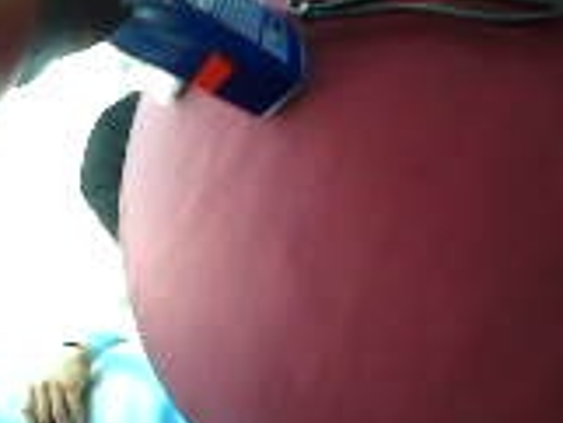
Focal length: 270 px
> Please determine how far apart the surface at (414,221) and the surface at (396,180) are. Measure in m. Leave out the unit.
0.015
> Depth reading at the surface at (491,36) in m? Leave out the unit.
0.058
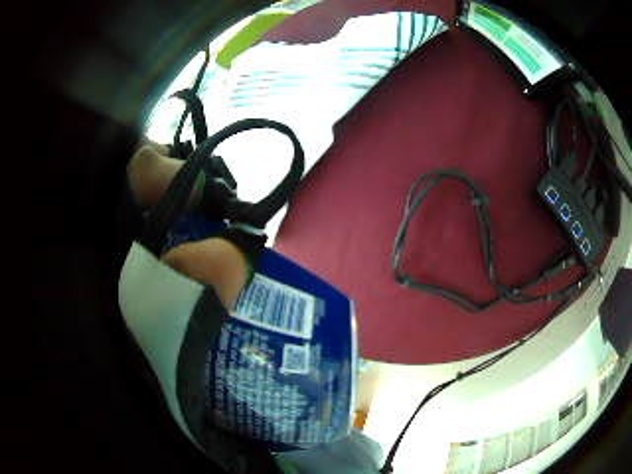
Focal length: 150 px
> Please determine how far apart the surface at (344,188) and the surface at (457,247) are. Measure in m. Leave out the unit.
0.128
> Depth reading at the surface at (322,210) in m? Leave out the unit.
0.172
